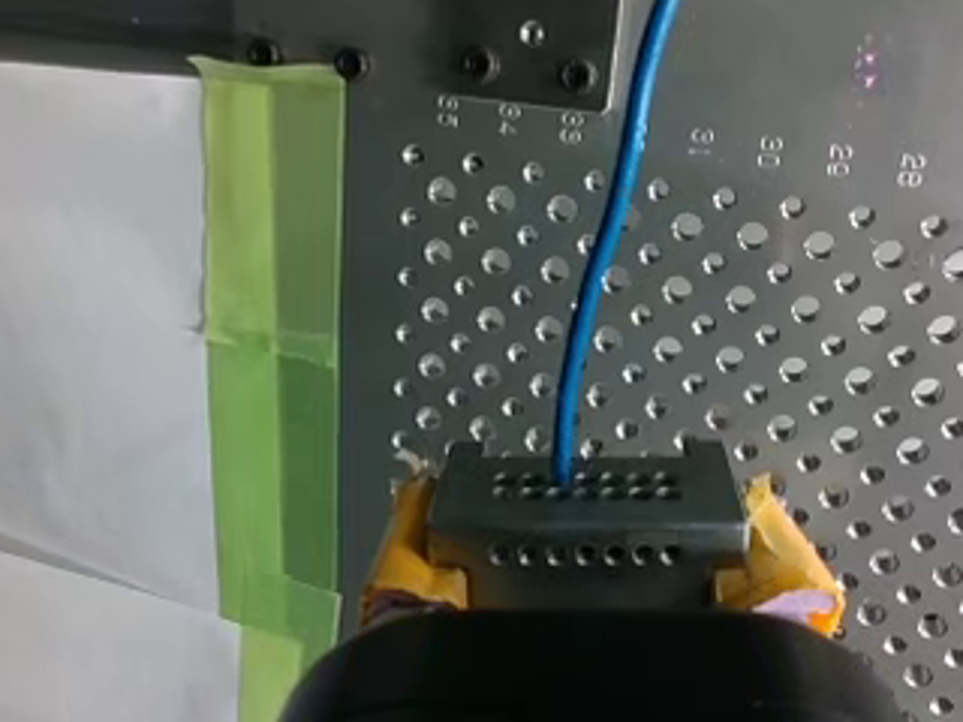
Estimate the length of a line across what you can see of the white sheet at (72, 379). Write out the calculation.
True span ≈ 19.8 cm
Endpoints: (72, 70), (72, 564)
Span in pixels = 564 − 70 = 494 px
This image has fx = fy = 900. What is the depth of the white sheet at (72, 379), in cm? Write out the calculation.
Depth = focal length × true span ÷ span in pixels = 900 × 19.8 ÷ 494 = 36.1 cm
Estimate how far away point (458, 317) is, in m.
0.30
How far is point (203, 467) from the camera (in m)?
0.35
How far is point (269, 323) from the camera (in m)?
0.32
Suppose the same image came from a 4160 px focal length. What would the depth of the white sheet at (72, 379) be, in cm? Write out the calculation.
Depth = focal length × true span ÷ span in pixels = 4160 × 19.8 ÷ 494 = 166.7 cm
